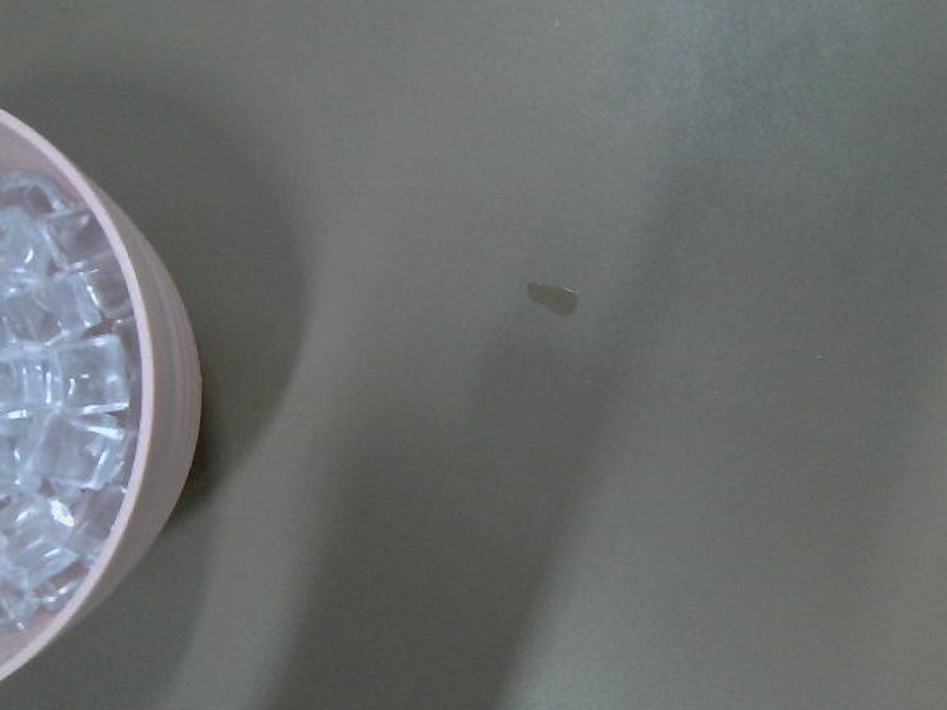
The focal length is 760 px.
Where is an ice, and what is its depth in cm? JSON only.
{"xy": [92, 364], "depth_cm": 26.2}
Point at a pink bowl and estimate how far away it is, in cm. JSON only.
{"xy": [169, 420], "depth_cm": 24.3}
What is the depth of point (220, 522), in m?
0.321
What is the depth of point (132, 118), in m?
0.334
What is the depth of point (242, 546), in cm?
32.0
